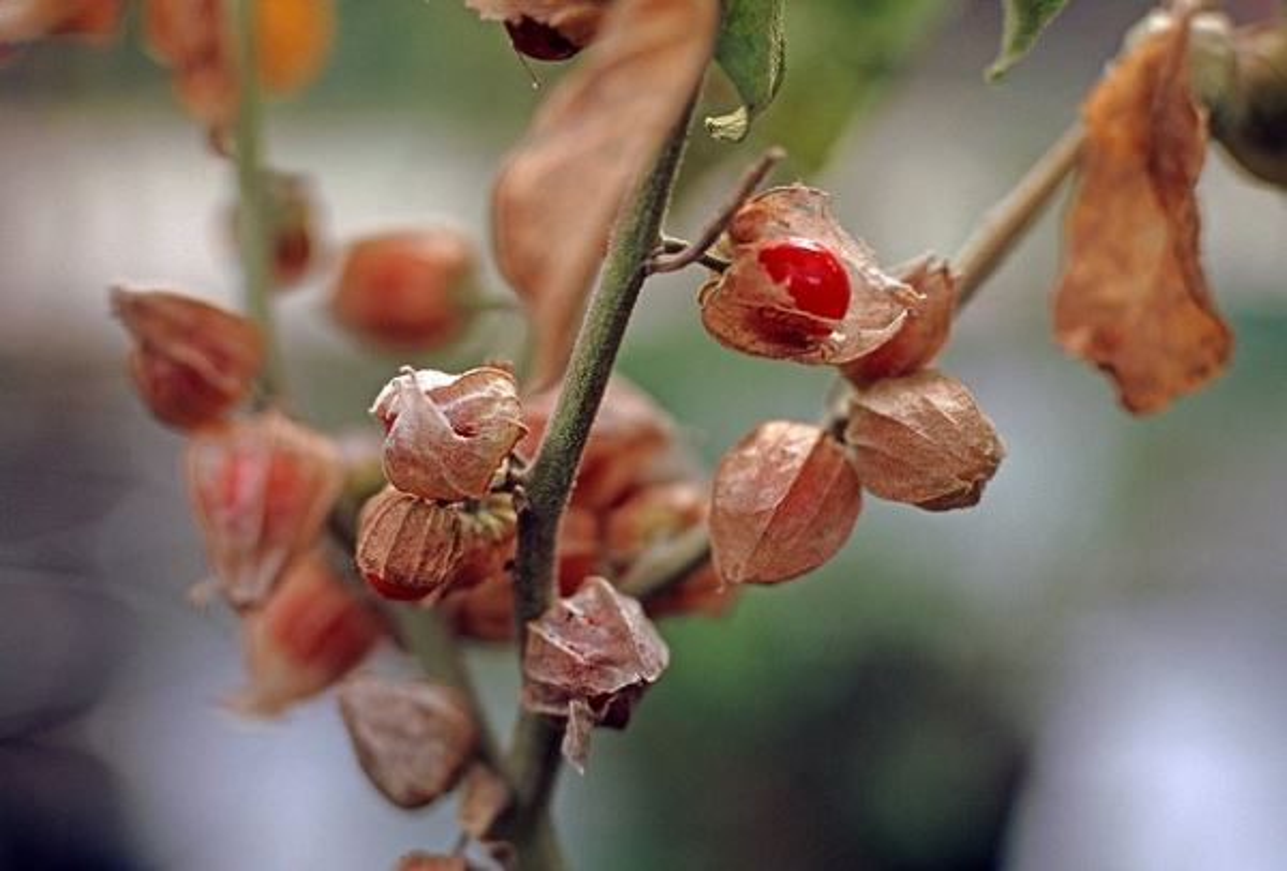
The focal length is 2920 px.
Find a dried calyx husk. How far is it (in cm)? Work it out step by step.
Pixel: (783, 303)
Opposite edges: (719, 247), (899, 327)
Size in pixels = sqrt((899 - 719)^2 + (327 - 247)^2) = 197 px
Physical size: about 1.2 cm
Depth = focal length * physical size / size in pixels = 2920 * 1.2 / 197 = 17.8 cm
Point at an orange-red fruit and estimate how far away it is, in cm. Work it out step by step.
Pixel: (260, 498)
Opposite edges: (239, 608), (277, 415)
Size in pixels = sqrt((277 - 239)^2 + (608 - 415)^2) = 197 px
Physical size: about 1.5 cm
Depth = focal length * physical size / size in pixels = 2920 * 1.5 / 197 = 22.2 cm
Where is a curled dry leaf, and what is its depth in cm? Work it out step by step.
Pixel: (1142, 232)
Opposite edges: (1142, 412), (1146, 39)
Size in pixels = sqrt((1146 - 1142)^2 + (412 - 39)^2) = 373 px
Physical size: about 2.8 cm
Depth = focal length * physical size / size in pixels = 2920 * 2.8 / 373 = 21.9 cm
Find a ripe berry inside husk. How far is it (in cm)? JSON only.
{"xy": [809, 275], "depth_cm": 17.7}
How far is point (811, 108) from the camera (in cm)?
26.4
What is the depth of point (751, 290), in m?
0.18
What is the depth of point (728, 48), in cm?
17.1
